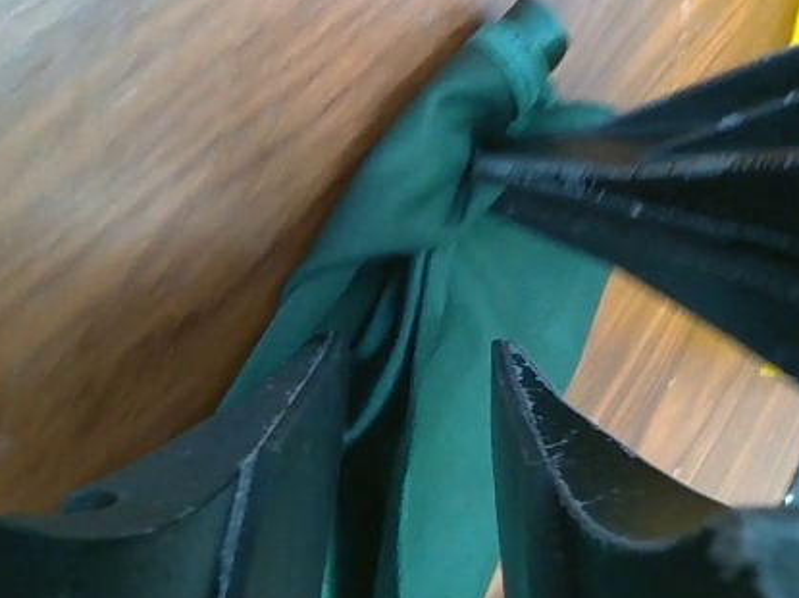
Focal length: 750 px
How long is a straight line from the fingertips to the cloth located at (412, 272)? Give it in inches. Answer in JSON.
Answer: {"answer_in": 0.6}
